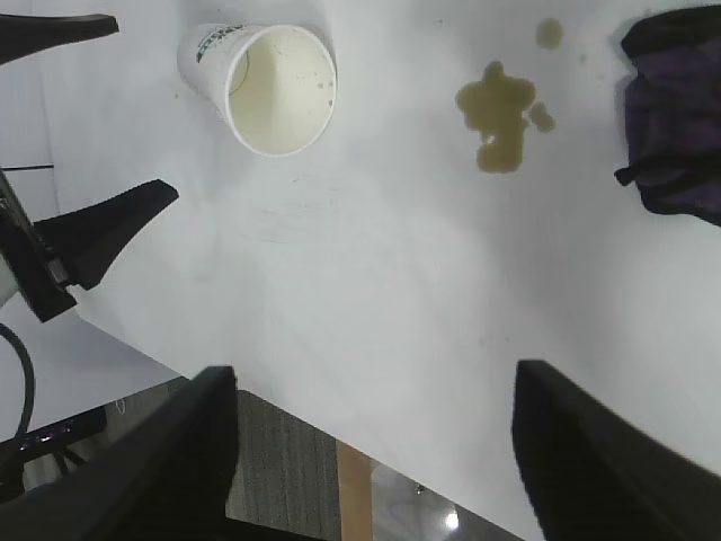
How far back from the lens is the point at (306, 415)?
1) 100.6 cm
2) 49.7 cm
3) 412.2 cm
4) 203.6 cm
2) 49.7 cm
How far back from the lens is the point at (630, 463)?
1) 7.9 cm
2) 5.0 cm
1) 7.9 cm
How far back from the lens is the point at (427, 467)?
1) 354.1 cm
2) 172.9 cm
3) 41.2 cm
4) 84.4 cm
3) 41.2 cm
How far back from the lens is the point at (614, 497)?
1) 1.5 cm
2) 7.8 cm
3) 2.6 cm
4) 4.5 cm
2) 7.8 cm
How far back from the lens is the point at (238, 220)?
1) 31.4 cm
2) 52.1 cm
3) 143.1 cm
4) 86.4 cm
2) 52.1 cm
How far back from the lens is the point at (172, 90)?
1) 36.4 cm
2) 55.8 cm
2) 55.8 cm
